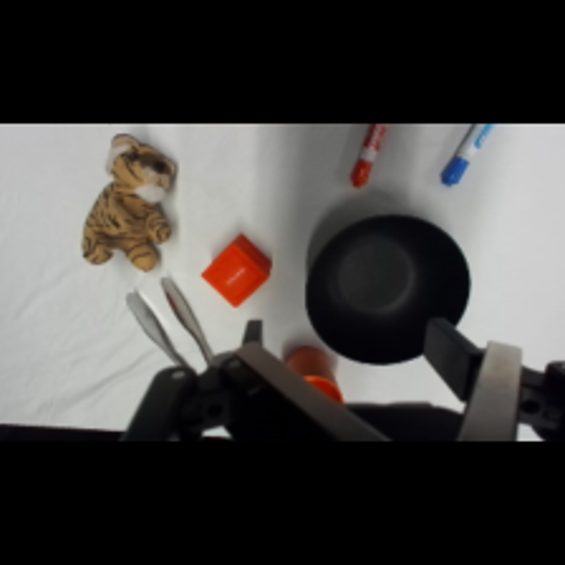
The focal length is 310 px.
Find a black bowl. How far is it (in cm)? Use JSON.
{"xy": [389, 283], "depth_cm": 39.2}
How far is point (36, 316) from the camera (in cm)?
43.1
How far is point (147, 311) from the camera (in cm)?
41.2
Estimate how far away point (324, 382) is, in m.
0.37
